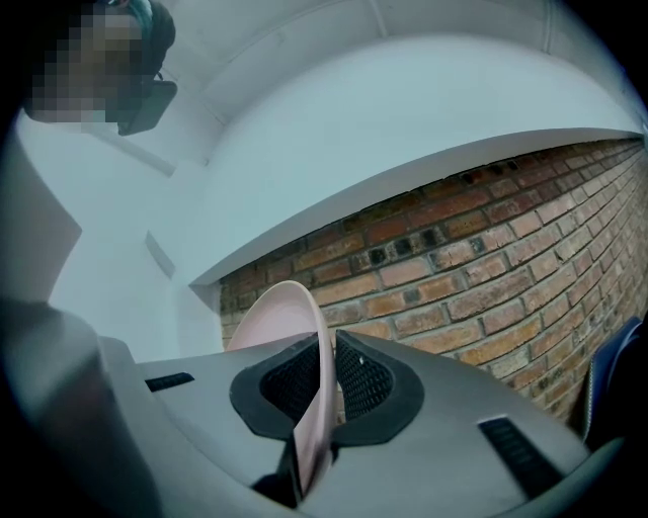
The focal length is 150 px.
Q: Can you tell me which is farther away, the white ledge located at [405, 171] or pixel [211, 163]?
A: pixel [211, 163]
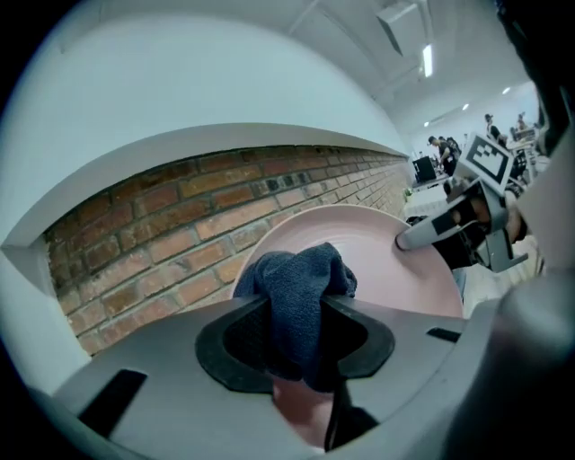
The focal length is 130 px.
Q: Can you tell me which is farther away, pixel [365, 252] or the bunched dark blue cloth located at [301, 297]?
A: pixel [365, 252]
